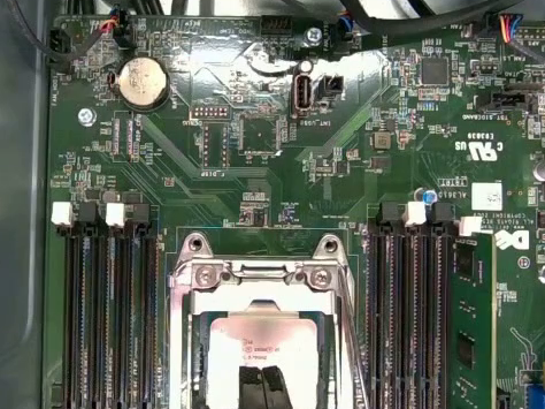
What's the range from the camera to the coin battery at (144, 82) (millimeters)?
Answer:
180 millimeters
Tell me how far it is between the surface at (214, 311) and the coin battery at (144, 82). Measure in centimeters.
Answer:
9.7 centimeters
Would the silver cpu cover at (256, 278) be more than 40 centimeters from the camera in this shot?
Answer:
No
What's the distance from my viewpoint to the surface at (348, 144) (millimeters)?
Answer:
193 millimeters
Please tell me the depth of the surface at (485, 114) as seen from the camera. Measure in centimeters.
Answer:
19.8 centimeters
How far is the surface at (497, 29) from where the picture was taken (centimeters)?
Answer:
19.2 centimeters
